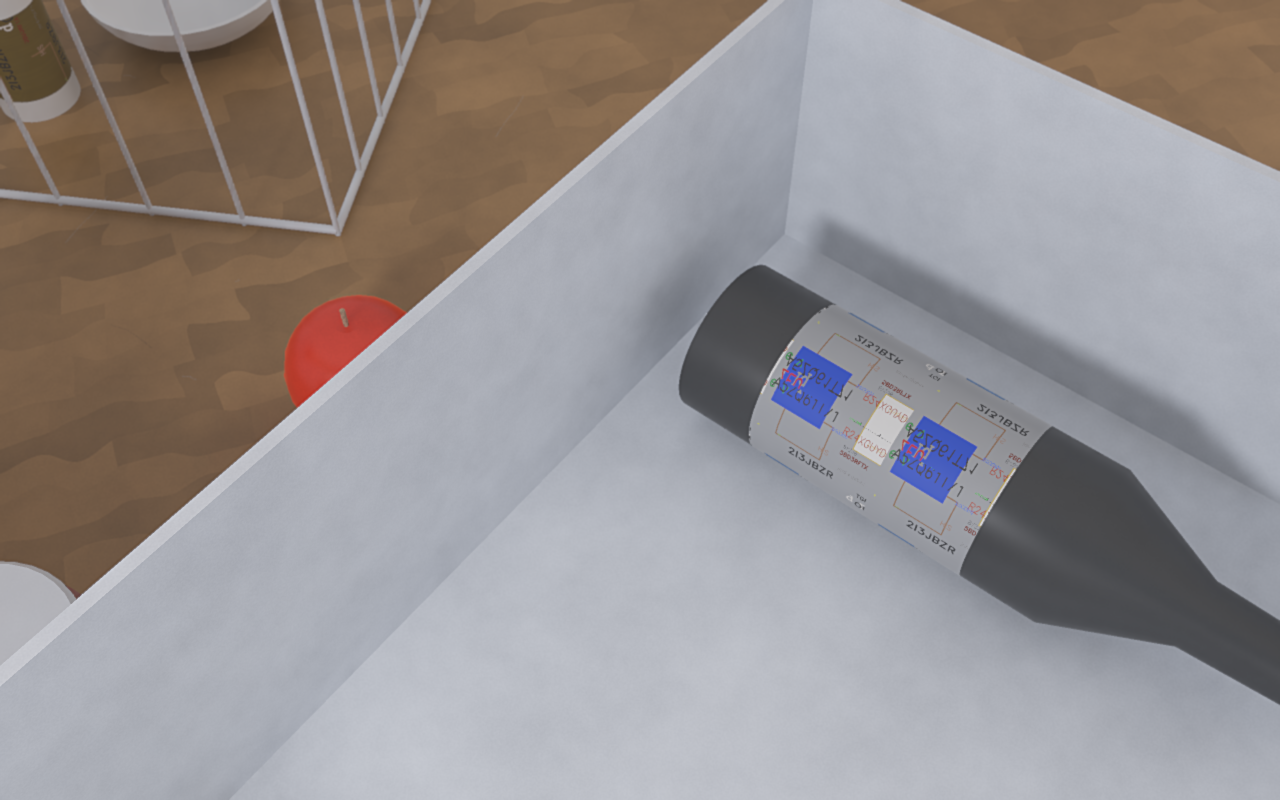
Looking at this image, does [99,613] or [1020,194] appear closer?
[99,613]

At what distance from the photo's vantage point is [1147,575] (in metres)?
0.522

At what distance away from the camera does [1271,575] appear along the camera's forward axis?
1.936ft

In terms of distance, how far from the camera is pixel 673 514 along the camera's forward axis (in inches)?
24.04

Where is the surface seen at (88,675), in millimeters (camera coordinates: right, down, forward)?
(-174, 87, 415)

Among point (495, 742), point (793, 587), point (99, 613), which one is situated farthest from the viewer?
point (793, 587)

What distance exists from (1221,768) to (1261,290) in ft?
0.646

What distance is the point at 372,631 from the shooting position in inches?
22.01

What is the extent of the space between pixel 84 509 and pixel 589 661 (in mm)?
252

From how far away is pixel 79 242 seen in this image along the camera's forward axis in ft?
2.354

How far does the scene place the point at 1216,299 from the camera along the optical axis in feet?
1.830

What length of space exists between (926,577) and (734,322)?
0.144m

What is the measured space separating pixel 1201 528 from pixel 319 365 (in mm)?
411

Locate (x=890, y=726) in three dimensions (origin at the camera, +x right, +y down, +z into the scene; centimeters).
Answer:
(10.5, 13.7, 54.9)

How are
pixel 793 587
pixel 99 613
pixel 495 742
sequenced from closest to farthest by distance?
pixel 99 613 < pixel 495 742 < pixel 793 587

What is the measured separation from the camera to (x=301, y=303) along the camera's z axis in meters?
0.691

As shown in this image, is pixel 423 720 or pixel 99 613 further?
pixel 423 720

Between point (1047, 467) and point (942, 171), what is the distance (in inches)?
6.13

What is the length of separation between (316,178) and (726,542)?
12.89 inches

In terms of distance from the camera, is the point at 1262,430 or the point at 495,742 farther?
the point at 1262,430

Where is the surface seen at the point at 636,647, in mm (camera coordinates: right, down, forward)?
(-2, 108, 571)

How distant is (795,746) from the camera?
0.544 metres

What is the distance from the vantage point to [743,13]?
2.726 feet
